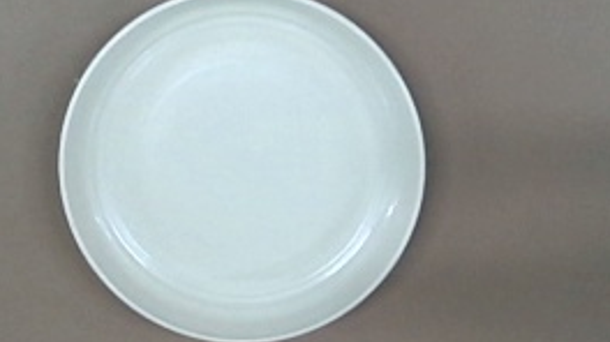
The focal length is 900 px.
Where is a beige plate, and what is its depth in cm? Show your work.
Location: (239, 162)
Edges: (58, 165), (426, 165)
Apparent size = 426 - 58 = 368 px
Real size: about 20.0 cm
Depth = focal length * real size / apparent size = 900 * 20.0 / 368 = 48.9 cm
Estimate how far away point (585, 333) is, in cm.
53.2
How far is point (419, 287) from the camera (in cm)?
52.6
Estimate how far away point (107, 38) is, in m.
0.497
